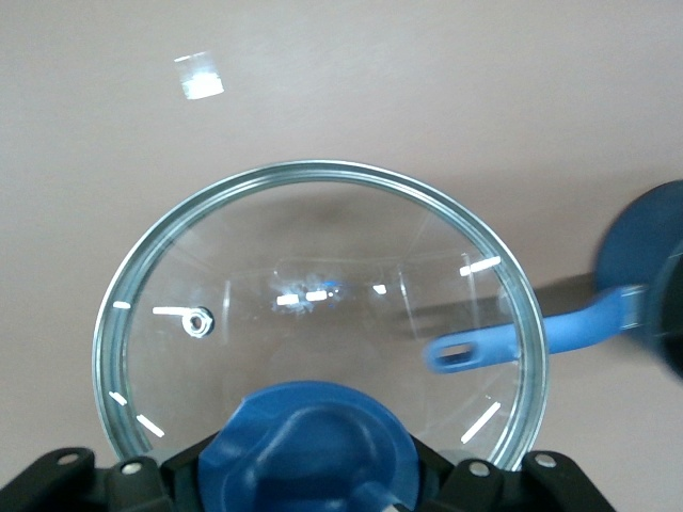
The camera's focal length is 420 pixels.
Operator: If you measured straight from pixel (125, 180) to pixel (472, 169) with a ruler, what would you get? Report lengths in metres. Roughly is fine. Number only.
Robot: 0.28
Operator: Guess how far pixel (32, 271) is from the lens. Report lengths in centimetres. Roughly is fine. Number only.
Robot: 34
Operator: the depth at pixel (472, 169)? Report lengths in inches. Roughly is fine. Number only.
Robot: 13
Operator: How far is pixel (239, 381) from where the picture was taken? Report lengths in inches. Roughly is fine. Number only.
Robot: 14
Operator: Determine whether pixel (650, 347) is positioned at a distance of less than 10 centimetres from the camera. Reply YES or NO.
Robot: NO
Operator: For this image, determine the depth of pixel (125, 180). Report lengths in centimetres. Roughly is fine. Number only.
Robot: 33
